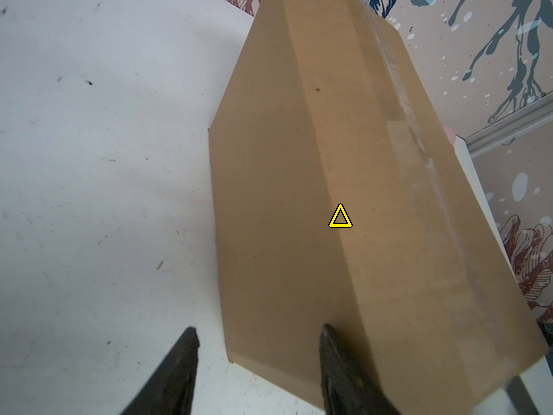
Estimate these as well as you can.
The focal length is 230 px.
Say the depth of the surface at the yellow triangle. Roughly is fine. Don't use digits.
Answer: ten centimetres
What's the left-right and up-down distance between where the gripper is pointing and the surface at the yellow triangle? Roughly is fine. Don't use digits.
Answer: four centimetres right, four centimetres up
